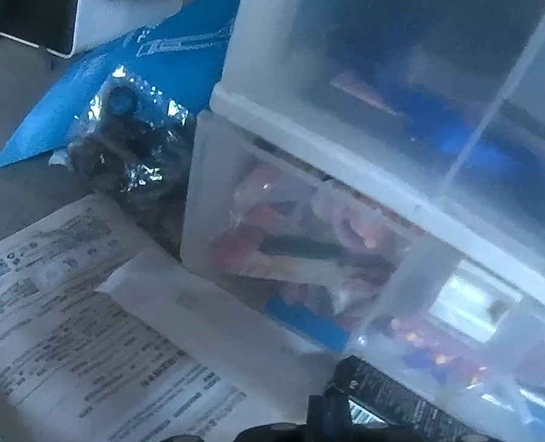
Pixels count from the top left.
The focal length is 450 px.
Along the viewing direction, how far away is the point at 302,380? 0.22 meters
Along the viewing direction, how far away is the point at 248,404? 0.20 meters
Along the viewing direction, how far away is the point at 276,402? 0.21 meters
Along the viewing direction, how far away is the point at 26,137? 0.29 meters
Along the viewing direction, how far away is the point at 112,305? 0.23 meters
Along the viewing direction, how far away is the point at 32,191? 0.28 meters
